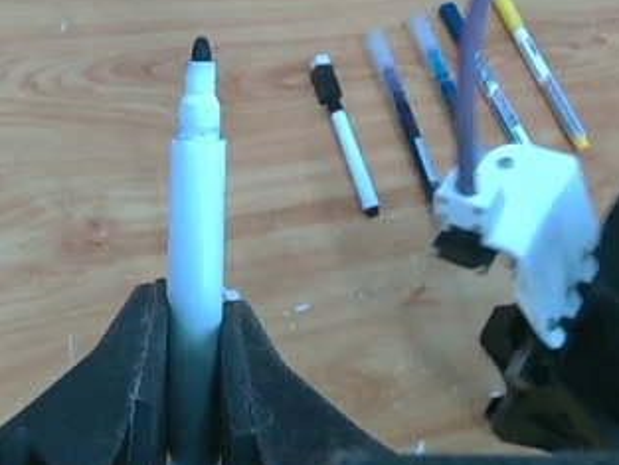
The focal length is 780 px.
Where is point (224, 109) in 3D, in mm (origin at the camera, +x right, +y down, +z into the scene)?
(-53, -75, 471)

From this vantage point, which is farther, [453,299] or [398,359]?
[453,299]

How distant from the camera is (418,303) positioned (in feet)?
1.550

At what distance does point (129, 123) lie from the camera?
0.442 meters

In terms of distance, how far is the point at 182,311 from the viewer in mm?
124

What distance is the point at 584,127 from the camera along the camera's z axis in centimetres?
58.5

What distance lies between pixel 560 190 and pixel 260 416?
25.5 cm

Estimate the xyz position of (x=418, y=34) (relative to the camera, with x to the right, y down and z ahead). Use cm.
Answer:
(7.4, -13.8, 55.0)

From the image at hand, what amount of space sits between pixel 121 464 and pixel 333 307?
0.379 metres

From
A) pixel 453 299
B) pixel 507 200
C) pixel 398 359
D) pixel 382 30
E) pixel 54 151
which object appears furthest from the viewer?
pixel 382 30

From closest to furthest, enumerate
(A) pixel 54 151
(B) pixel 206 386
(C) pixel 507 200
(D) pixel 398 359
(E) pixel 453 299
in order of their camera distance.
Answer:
(B) pixel 206 386 < (C) pixel 507 200 < (A) pixel 54 151 < (D) pixel 398 359 < (E) pixel 453 299

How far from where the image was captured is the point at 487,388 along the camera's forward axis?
469 mm

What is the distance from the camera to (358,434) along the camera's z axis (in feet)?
0.282

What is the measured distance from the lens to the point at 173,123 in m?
0.454

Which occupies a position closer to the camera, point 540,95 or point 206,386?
point 206,386

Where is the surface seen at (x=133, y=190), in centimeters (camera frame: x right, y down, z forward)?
(-9.9, -2.3, 42.7)

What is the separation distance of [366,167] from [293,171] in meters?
0.051

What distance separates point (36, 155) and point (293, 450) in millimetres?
370

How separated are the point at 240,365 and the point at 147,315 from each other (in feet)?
0.089

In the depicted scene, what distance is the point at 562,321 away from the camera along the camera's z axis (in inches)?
12.91

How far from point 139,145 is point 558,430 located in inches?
10.42

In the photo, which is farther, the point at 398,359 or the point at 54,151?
the point at 398,359

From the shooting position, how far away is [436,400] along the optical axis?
453mm
